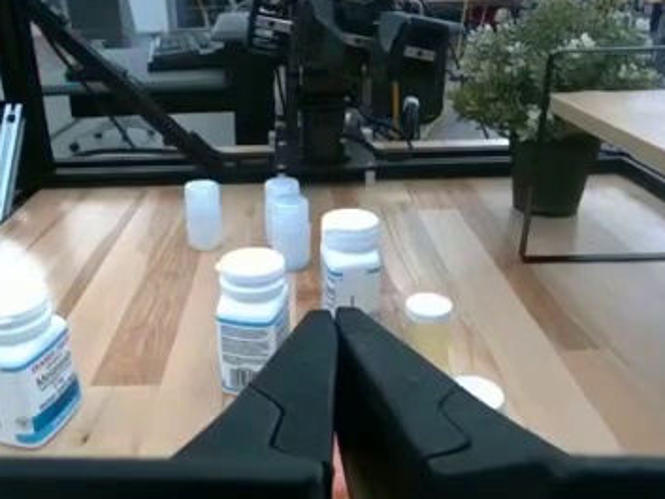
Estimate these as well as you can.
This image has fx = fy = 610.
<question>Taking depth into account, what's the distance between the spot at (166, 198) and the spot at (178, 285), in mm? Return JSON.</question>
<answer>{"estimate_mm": 235}</answer>
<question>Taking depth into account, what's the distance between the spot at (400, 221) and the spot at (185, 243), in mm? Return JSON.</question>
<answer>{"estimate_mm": 228}</answer>
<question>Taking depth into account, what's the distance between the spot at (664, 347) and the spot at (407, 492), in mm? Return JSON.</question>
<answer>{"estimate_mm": 439}</answer>
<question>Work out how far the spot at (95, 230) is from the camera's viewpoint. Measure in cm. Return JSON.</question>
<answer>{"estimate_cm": 63.0}</answer>
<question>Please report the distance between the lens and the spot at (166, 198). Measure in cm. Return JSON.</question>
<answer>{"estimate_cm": 72.5}</answer>
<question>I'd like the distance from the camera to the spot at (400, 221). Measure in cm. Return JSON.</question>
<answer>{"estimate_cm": 66.1}</answer>
